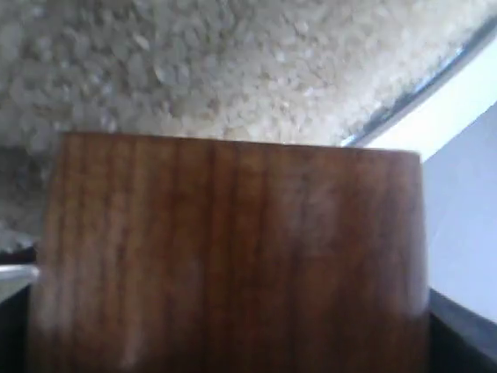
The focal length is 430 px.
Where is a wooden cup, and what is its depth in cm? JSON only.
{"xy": [230, 281], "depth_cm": 6.9}
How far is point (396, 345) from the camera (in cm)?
7.4
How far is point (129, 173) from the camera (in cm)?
7.1
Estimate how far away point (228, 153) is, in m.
0.070
